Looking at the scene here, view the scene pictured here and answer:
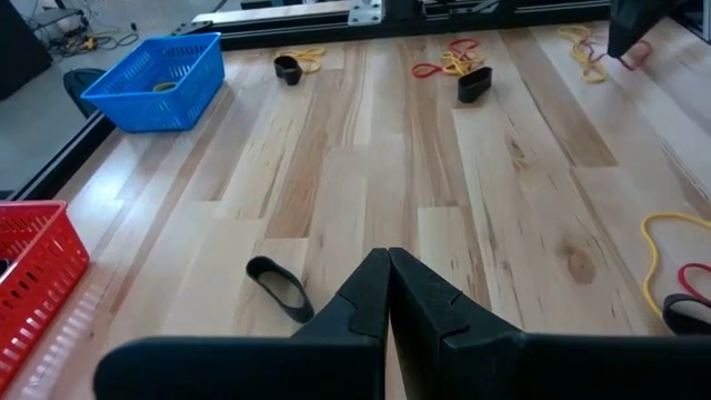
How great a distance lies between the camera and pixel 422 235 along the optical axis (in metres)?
0.281

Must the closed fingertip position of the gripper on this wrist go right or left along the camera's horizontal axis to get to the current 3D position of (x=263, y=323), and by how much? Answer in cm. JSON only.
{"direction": "left", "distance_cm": 7.4}

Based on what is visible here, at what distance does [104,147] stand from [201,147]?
0.407 feet

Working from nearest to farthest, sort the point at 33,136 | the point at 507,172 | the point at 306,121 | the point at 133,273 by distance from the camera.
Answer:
the point at 133,273 → the point at 507,172 → the point at 306,121 → the point at 33,136

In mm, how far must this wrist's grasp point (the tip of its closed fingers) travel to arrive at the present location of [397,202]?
200

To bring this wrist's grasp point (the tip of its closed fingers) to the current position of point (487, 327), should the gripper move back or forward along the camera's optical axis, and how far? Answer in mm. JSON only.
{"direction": "back", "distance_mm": 49}

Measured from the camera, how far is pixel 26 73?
2718mm

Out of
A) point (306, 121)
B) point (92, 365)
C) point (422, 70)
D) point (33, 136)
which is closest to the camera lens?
point (92, 365)

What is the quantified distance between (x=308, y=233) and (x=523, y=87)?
30.0cm

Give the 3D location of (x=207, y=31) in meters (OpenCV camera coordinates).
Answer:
(-0.253, -0.288, 0.599)

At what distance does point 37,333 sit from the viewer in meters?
0.250

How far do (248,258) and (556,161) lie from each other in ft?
0.912

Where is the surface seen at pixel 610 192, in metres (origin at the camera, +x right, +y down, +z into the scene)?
(0.205, -0.008, 0.289)

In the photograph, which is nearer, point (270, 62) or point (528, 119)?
point (528, 119)

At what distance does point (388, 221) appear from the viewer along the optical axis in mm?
293

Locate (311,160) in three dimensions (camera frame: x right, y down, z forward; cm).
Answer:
(-4.6, -4.2, 35.8)

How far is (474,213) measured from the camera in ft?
0.949

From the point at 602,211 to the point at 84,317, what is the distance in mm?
398

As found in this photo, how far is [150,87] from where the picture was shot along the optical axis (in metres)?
0.486

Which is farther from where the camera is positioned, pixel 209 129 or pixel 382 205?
pixel 209 129

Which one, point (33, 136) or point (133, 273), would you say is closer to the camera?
point (133, 273)

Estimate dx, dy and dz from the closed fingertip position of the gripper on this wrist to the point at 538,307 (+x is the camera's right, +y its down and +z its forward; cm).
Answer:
(10.6, 4.8, 12.1)

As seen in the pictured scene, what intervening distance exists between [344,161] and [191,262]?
16.3 centimetres

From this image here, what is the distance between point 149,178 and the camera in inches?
14.44

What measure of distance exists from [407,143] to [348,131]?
67mm

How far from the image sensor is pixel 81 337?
250 millimetres

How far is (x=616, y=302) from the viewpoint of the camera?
0.745 feet
